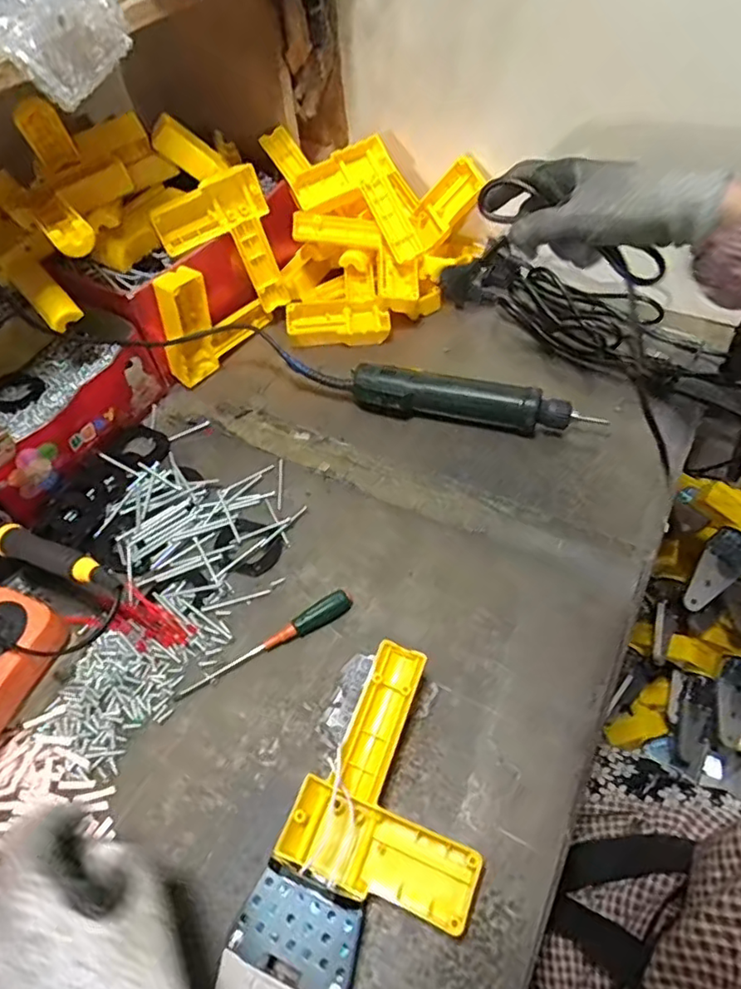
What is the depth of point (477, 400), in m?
0.558
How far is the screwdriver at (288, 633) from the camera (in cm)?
44.6
